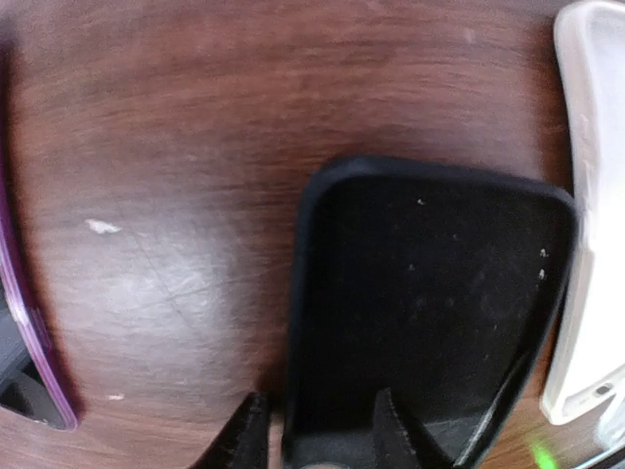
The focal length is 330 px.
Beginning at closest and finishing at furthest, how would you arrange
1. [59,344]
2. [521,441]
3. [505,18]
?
1. [505,18]
2. [59,344]
3. [521,441]

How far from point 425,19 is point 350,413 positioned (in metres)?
0.11

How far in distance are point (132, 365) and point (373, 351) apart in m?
0.07

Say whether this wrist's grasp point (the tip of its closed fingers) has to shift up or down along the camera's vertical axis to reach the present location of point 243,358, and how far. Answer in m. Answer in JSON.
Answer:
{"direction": "up", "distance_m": 0.019}

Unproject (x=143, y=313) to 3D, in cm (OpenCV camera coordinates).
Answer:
(-4.9, 2.3, 8.2)

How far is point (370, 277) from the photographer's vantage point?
0.08m

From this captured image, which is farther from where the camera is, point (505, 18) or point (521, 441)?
point (521, 441)

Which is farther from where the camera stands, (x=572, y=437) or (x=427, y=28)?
(x=572, y=437)

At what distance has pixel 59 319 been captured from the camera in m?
0.08

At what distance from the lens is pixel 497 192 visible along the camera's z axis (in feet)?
0.25

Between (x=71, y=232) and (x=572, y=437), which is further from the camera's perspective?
(x=572, y=437)

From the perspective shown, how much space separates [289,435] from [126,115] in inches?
4.17

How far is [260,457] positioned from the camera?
6.6 cm

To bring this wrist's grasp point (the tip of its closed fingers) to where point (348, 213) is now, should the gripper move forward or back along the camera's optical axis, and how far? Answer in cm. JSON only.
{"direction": "back", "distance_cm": 1.7}

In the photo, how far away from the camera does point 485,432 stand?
103 mm

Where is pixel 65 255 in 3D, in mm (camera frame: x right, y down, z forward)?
(-72, 7, 76)

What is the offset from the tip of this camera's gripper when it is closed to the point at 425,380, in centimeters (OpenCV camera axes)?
(3.2, -0.9, 0.0)

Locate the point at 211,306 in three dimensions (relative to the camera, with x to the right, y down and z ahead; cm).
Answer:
(-2.8, 1.9, 8.2)

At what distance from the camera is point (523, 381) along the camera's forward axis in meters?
0.09

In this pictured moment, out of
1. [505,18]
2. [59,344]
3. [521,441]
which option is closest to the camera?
[505,18]

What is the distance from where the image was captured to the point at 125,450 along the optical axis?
0.334 ft

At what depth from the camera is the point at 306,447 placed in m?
0.10

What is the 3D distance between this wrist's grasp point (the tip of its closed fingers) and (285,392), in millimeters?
13

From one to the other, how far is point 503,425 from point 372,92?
12.8cm

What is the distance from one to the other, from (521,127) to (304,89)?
2.23 inches

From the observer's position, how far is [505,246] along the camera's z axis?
0.262ft
